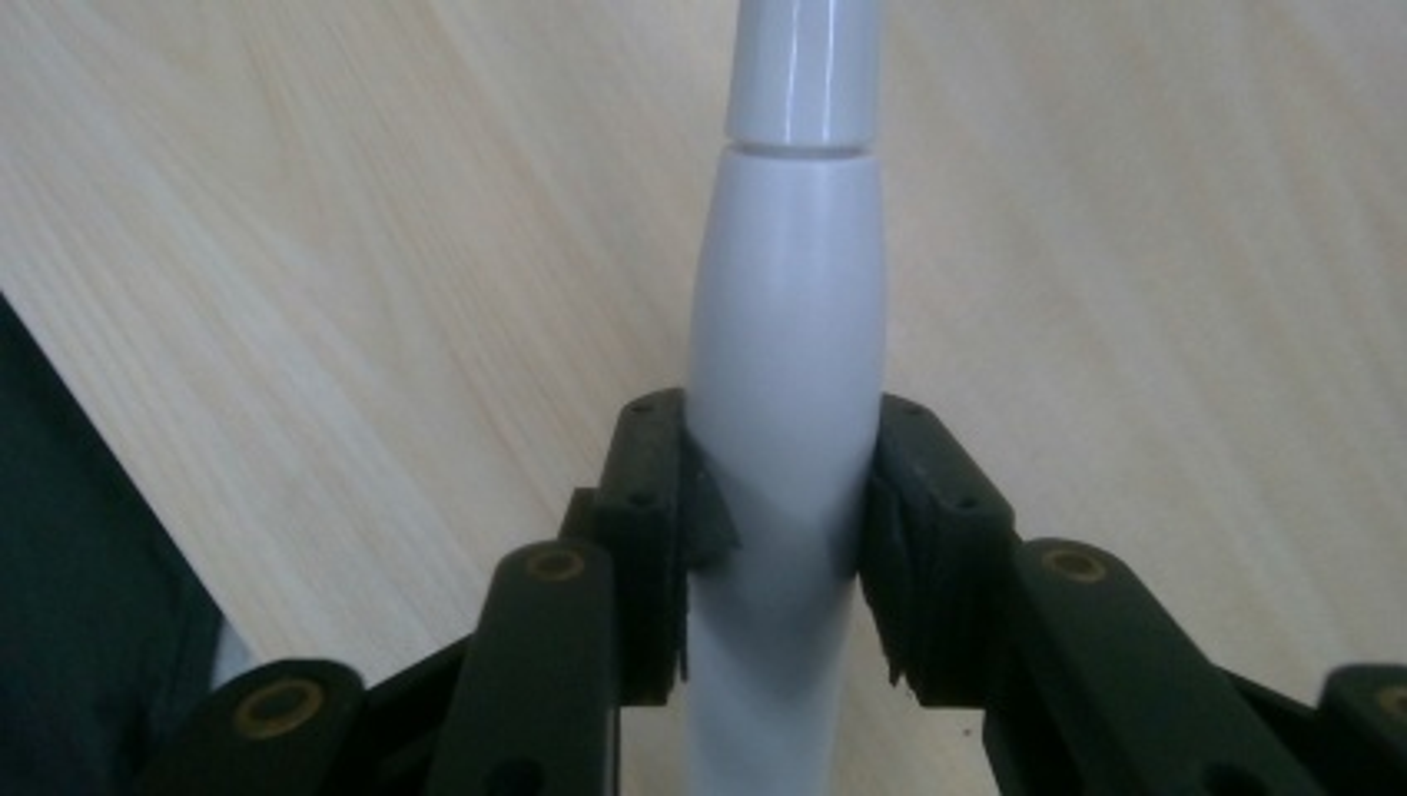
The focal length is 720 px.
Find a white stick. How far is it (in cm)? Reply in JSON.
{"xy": [788, 290], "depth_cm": 8.1}
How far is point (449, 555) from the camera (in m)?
0.154
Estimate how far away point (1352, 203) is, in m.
0.148
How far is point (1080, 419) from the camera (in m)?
0.152
